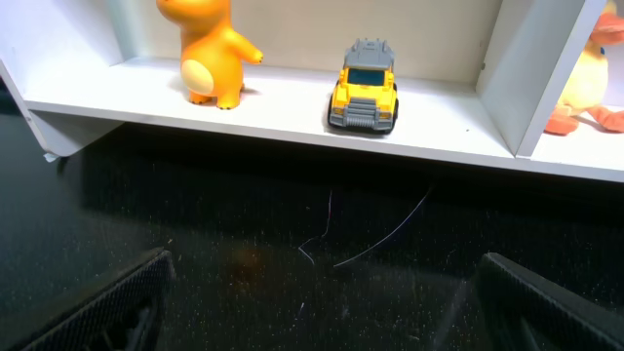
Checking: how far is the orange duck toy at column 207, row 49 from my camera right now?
The camera is 30.6 centimeters from the orange duck toy at column 207, row 49.

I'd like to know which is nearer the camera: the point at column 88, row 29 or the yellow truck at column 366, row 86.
It's the yellow truck at column 366, row 86.

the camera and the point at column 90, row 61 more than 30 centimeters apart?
Yep

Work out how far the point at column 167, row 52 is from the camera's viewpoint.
Estimated at 50.3 centimeters.

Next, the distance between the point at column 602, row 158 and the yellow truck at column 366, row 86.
They're about 20.7 centimeters apart.

